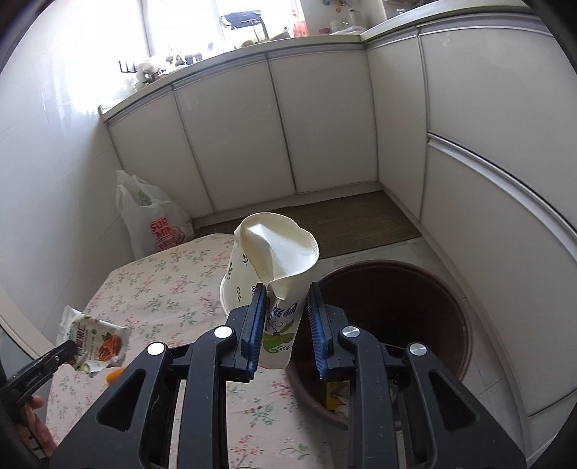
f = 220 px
Q: For the brown bin seen at column 397, row 310 and the crumpled paper cup seen at column 274, row 267, how much farther from the camera is the first?
[1] 11.4 cm [2] 24.5 cm
A: [2]
Q: depth of point column 358, row 292
[1] 57.6 cm [2] 22.6 cm [3] 36.0 cm [4] 14.1 cm
A: [3]
Q: how far the brown bin seen at column 397, row 310 from point column 358, row 292
[1] 17.0 cm [2] 9.1 cm
A: [2]
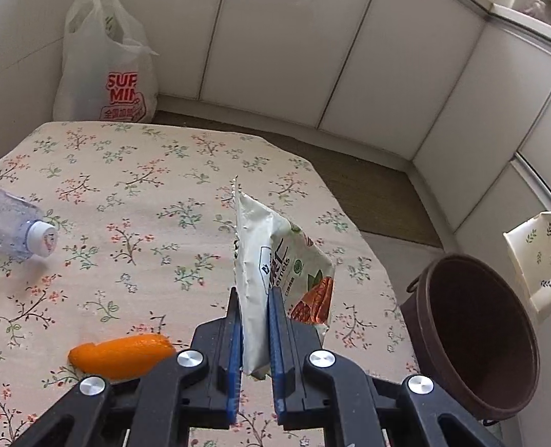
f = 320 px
Q: For the bin seen at column 478, row 333 and the orange peel seen at column 121, row 356, how much farther from the camera is the first?
[1] 11.6 cm [2] 24.6 cm [3] 52.2 cm
A: [2]
Q: depth of the white snack packet seen at column 283, row 271
[1] 28.0 cm [2] 51.5 cm [3] 15.3 cm
A: [3]
Q: how far the white snack packet seen at column 283, row 271 from the floral table seen at column 139, row 210
[1] 40.7 cm [2] 8.9 cm [3] 14.8 cm [4] 24.5 cm
A: [4]
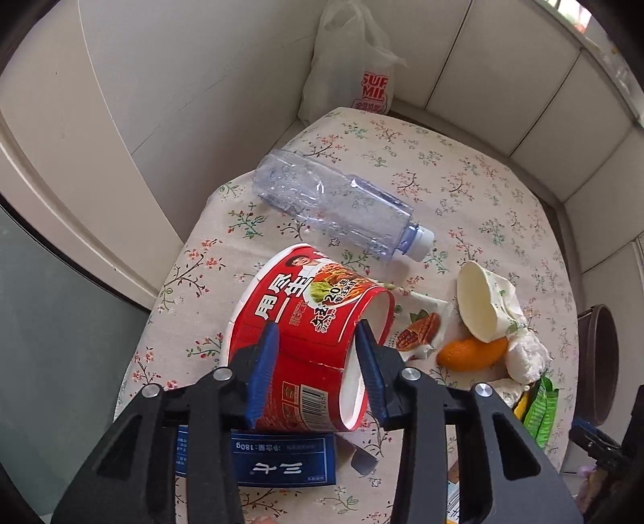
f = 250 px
Q: For the white shopping bag seen at column 353, row 68 and point column 351, row 324, how much farther from the camera is the first?
[1] 61.5 cm [2] 40.5 cm
A: [2]
Q: depth of the blue box seen at column 281, row 463
[1] 22.8 cm [2] 45.5 cm [3] 11.4 cm [4] 90.9 cm
A: [3]
Q: how far point column 280, row 305 from the white shopping bag seen at column 353, row 68
[1] 69.2 cm [2] 149.5 cm
A: [1]
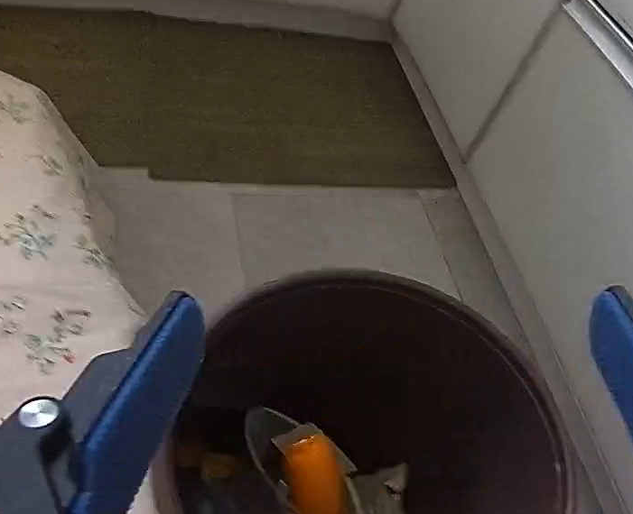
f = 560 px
Q: For the olive-green mat seen at column 245, row 96 and the orange bottle seen at column 315, row 475, how much farther from the camera is the first?
[1] 44.8 cm [2] 12.1 cm [3] 86.3 cm [4] 23.2 cm
A: [1]
Q: depth of point column 60, row 446
[1] 3.7 cm [2] 0.8 cm [3] 7.8 cm [4] 1.8 cm
A: [3]
Q: how far the olive-green mat seen at column 245, row 96 from point column 134, row 259
[1] 17.3 cm [2] 24.9 cm [3] 35.8 cm
A: [3]
